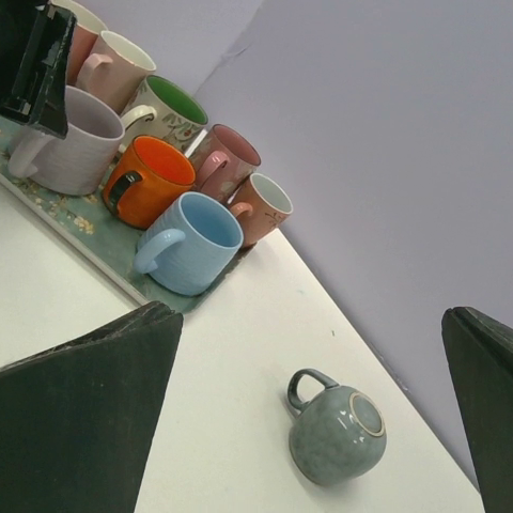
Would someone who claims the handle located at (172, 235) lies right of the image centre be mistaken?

Yes.

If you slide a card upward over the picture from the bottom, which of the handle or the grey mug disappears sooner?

The grey mug.

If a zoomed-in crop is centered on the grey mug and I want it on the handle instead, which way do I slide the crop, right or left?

Left.

